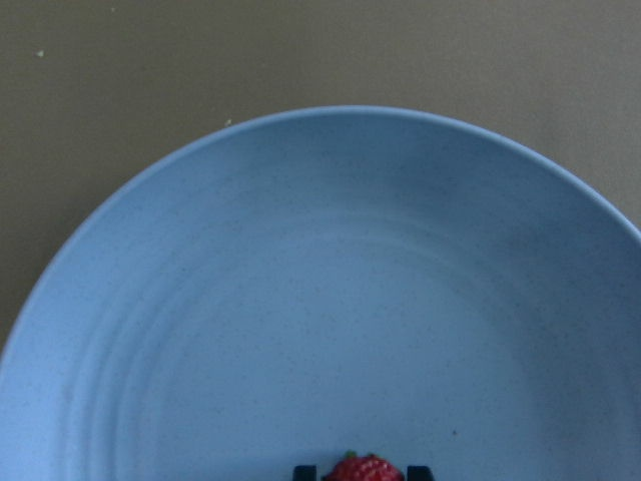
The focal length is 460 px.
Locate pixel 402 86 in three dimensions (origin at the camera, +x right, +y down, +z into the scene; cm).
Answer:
(3.2, -6.0, 18.1)

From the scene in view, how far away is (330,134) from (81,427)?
132mm

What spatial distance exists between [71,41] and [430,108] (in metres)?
0.152

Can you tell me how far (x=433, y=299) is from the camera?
0.549 feet

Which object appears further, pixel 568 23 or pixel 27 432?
pixel 568 23

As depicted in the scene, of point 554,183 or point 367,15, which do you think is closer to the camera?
point 554,183

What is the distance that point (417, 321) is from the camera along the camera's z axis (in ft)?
0.546

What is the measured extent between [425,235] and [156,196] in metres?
0.096

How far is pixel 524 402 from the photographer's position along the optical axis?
16.1cm

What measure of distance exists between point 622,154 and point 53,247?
0.223 metres

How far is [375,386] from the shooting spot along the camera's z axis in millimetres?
164

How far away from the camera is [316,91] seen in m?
0.184

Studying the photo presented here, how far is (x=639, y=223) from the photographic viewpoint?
0.170 m

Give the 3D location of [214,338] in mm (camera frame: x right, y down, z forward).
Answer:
(-39, 36, 170)

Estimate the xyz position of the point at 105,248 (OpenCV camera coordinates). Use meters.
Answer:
(-0.073, 0.003, 0.156)

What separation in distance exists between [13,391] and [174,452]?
0.057m

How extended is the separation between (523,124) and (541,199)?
0.112ft

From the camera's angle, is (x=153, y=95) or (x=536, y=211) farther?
(x=153, y=95)

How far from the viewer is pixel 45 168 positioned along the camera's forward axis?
0.617 ft

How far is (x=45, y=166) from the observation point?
0.617 feet

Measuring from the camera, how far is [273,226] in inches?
6.72
